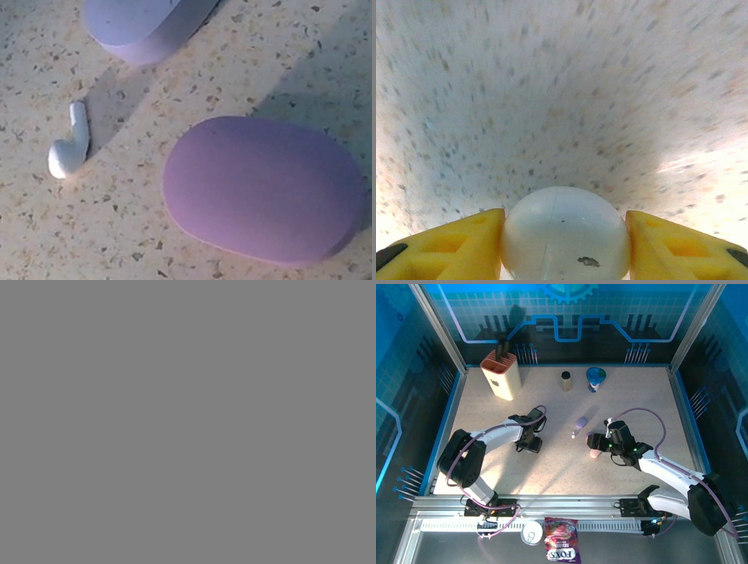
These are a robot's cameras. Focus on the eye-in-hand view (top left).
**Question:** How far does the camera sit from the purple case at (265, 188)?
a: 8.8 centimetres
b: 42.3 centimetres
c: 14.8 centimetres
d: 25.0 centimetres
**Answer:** c

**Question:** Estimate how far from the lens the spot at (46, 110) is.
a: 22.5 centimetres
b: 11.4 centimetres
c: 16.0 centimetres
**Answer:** a

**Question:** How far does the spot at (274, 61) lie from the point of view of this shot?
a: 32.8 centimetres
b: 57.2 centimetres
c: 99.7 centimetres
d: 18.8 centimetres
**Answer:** d

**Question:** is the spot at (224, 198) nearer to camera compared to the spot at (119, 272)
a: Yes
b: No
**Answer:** a

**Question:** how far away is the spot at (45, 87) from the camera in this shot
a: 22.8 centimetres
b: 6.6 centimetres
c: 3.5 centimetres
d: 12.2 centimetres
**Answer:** a

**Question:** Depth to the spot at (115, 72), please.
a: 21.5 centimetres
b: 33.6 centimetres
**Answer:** a

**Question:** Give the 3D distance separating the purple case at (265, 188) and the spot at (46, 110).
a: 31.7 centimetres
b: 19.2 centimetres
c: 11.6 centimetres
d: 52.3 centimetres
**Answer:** c

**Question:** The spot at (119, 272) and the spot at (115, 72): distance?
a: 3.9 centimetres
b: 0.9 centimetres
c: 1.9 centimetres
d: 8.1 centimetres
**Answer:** d

